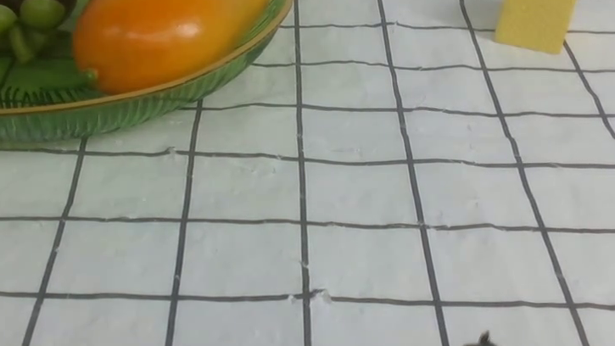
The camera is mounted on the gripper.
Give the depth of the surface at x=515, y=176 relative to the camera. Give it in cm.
Approx. 33.4 centimetres

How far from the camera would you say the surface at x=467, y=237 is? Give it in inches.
Approx. 12.0 inches

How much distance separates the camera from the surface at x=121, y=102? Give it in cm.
Approx. 31.5 centimetres

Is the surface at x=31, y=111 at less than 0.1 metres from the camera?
No

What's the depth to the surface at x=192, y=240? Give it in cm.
Approx. 29.8 centimetres

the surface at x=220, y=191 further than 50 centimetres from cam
No

